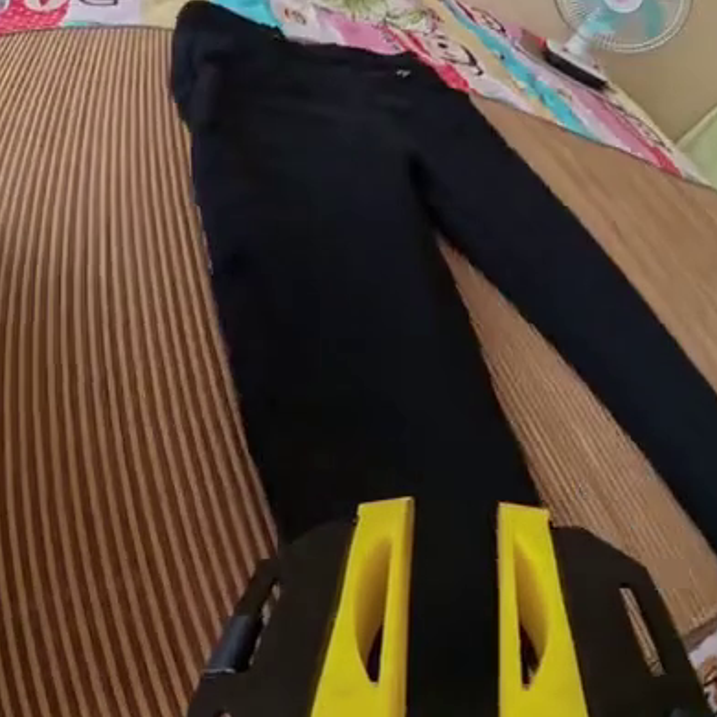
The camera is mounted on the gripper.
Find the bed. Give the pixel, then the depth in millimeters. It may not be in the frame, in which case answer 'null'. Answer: (34, 355), 281 mm
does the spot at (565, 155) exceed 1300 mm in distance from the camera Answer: no
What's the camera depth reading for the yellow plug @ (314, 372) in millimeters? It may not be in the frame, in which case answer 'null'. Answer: null
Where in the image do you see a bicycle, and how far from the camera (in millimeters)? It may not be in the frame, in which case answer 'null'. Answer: null
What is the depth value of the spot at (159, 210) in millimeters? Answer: 389 mm
